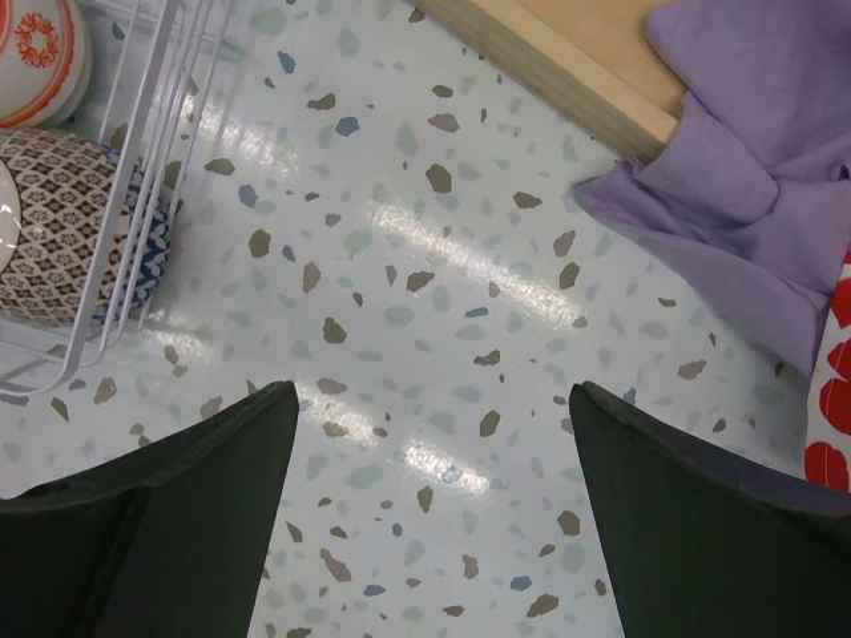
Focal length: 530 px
[request] Hey, can you tell whether the gripper is left or right of the shallow wooden box at pixel <560, 53> in this picture?
[reply] left
[request] Does the purple cloth at pixel <742, 205> need to move down or up in the image so that it reaches the shallow wooden box at pixel <560, 53>?
[reply] up
[request] For a robot that picked up the purple cloth at pixel <742, 205>, which way would it carry it to reach the dish rack at pixel <40, 358>, left or right in the frame?
[reply] left
[request] Looking at the picture, is the dish rack at pixel <40, 358> down or up from the purple cloth at pixel <742, 205>? Just say which.
[reply] down
